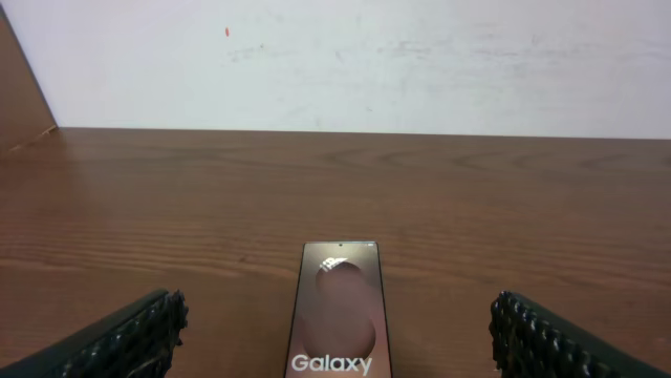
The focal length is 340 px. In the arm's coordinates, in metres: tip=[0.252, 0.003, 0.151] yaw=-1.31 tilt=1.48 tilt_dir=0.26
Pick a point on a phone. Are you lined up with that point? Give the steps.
Phone: at (339, 337)
Spot straight below the gripper: below the image
Offset right in the image: about 0.003 m
Offset up in the image: about 0.097 m
Image right, in the arm's axes = (cos(yaw), sin(yaw)) = (cos(-1.31), sin(-1.31)) = (0.258, -0.966)
Image up, in the arm's axes = (-sin(yaw), cos(yaw)) = (0.966, 0.258)
Move = offset right * image right + offset up * image up = 0.003 * (0.258, -0.966) + 0.097 * (0.966, 0.258) = (0.094, 0.022) m
Goal = tip + move = (0.252, 0.003) + (0.094, 0.022) = (0.346, 0.025) m
Distance to move = sqrt(0.094^2 + 0.022^2) = 0.097 m
Lined up (within 0.02 m)? 0.097 >= 0.02, so no
